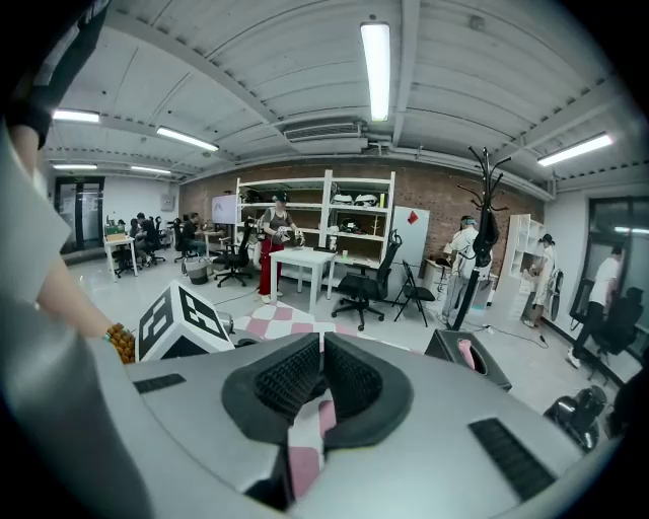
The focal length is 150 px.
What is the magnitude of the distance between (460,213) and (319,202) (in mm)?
2822

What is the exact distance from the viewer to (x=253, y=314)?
1.671ft

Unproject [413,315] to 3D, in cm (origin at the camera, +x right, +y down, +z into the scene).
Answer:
(135.2, 89.2, 206.8)

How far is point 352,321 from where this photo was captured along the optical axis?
73.75 inches

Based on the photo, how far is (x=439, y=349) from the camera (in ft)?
0.954

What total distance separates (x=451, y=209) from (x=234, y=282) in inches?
169.72

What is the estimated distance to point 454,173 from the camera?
86.75 inches

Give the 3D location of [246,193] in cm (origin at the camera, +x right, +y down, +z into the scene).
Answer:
(-167.8, -139.4, 297.9)

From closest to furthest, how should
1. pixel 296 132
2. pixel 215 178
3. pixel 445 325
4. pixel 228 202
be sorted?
pixel 445 325, pixel 296 132, pixel 228 202, pixel 215 178

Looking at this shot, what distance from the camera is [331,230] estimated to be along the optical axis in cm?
246.0

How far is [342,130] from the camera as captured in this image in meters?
2.025

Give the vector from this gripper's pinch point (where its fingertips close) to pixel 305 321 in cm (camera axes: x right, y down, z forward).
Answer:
(-5.9, 17.4, 40.6)

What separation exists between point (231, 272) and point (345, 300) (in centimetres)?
213.1

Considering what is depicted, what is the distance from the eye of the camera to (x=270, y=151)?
317.4 cm

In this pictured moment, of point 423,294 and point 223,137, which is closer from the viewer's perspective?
point 423,294

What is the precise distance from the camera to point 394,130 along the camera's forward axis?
185.8cm

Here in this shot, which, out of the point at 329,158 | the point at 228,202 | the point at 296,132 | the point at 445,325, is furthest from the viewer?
the point at 228,202

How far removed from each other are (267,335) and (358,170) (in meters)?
3.152

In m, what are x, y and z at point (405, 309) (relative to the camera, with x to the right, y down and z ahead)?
(1.302, 0.846, 2.242)

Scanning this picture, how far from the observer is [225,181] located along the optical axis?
147.12 inches

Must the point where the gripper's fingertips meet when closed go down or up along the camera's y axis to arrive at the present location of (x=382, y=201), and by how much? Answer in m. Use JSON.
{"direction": "up", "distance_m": 0.925}

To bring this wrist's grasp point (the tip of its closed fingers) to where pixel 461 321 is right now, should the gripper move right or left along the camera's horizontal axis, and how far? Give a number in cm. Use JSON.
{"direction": "right", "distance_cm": 95.4}

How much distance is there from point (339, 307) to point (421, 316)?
4.217 feet

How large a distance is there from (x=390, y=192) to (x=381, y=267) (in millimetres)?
1129

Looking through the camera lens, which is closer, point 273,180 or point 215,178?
point 273,180

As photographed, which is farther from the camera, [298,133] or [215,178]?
[215,178]

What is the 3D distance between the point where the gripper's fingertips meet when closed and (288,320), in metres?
0.450
